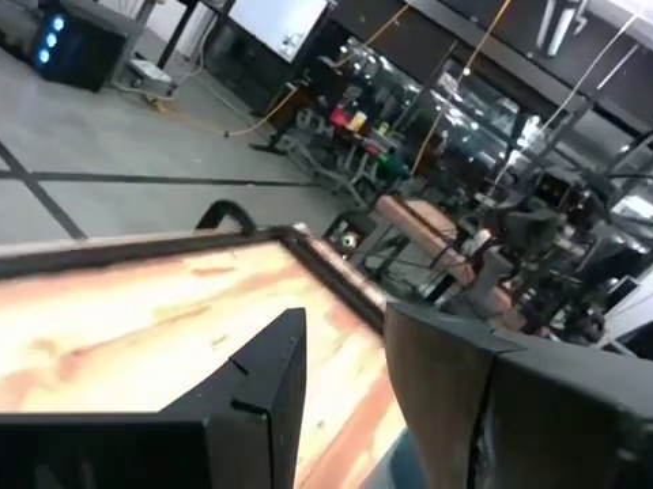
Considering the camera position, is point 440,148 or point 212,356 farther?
point 440,148

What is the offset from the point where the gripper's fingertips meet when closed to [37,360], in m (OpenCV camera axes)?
(-0.269, 0.086, 0.275)

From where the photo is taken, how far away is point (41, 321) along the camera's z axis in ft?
1.39

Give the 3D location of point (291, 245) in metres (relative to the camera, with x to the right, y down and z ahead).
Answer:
(-0.078, 0.002, 0.968)

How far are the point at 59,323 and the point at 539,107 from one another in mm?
3928

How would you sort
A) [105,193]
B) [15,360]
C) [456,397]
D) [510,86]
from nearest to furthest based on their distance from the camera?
[456,397] < [15,360] < [105,193] < [510,86]

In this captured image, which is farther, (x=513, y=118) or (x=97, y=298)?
(x=513, y=118)

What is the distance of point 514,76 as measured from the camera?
144.25 inches

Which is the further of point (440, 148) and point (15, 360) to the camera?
point (440, 148)

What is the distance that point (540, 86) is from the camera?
3600mm

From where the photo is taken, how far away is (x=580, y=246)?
648 mm

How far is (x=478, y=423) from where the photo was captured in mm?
61

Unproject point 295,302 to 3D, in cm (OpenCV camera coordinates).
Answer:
(-5.7, 10.5, 79.9)

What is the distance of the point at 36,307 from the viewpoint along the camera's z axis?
0.43 metres

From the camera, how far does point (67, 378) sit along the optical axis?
0.39 m

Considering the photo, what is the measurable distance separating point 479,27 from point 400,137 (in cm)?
107.6

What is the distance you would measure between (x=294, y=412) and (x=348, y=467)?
1.647ft

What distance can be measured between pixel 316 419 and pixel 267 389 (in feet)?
1.76

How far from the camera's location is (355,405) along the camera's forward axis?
64.2 cm

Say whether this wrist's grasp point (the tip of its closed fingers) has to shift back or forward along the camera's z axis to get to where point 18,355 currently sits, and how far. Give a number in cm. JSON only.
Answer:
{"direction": "forward", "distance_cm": 26.7}

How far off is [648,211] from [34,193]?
12.369ft

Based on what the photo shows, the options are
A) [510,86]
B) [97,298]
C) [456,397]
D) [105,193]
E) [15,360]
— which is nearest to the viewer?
[456,397]

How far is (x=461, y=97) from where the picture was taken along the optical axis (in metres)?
3.82

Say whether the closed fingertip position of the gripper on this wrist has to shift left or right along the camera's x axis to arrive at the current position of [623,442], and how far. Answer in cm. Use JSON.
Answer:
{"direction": "right", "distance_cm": 2.0}

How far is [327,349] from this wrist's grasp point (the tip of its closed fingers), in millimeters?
633

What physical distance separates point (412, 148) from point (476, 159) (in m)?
0.56

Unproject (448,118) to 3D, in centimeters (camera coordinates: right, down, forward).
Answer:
(104.4, -108.5, 386.5)
